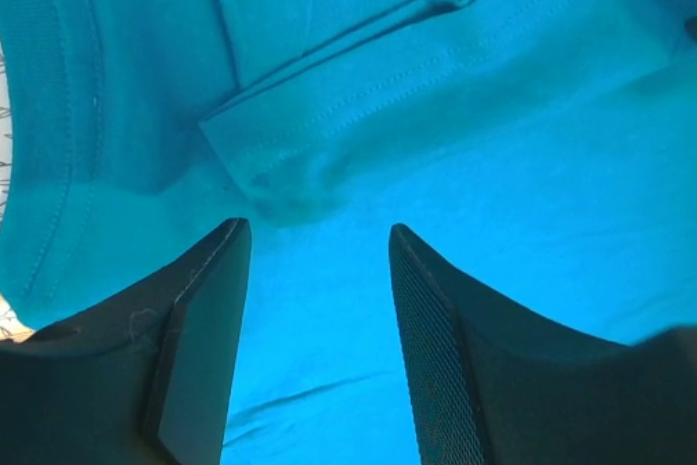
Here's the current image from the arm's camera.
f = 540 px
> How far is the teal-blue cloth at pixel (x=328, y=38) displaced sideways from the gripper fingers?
right 0.4 cm
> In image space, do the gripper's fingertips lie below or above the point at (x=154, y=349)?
above
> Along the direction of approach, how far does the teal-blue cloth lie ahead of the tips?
4.6 cm
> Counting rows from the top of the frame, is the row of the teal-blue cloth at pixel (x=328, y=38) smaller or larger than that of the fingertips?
smaller
